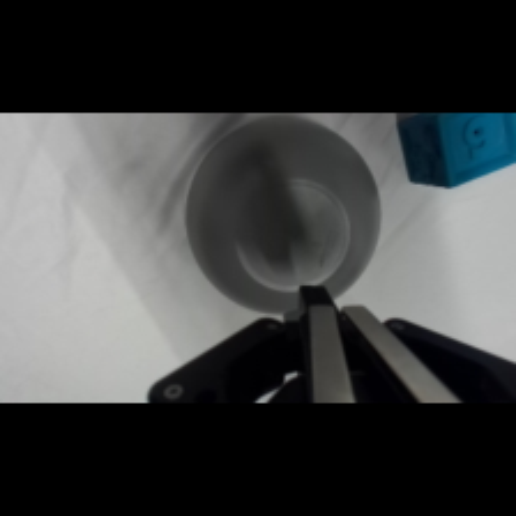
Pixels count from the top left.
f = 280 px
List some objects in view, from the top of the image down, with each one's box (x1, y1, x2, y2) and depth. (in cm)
- blue block: [399, 113, 516, 189]; 20.5 cm
- gray bowl: [187, 117, 380, 313]; 19.5 cm

